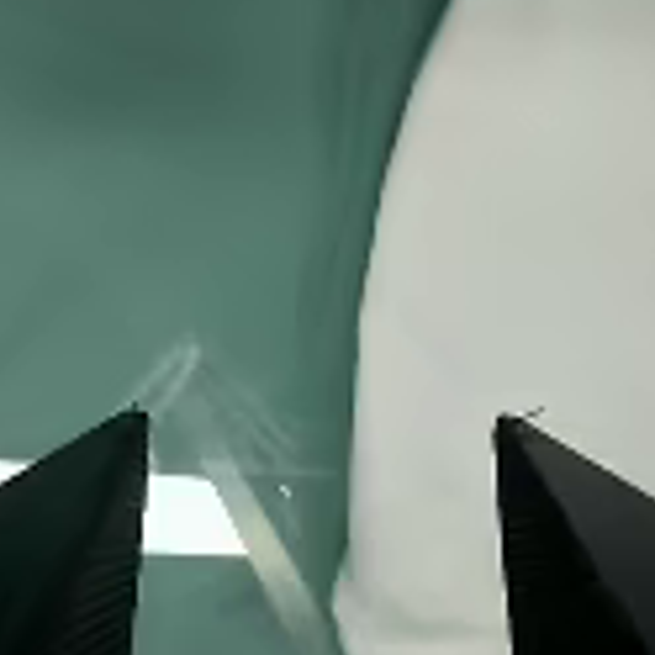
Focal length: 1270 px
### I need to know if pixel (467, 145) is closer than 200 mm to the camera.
No.

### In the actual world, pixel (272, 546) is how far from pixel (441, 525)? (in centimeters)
My estimate is 4.6 cm.

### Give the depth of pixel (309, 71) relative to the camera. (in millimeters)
The depth is 242 mm.

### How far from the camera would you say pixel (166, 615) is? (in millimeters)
Depth: 287 mm.

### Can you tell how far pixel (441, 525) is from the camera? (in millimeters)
The depth is 317 mm.

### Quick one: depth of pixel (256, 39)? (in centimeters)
Maybe 23.4 cm.

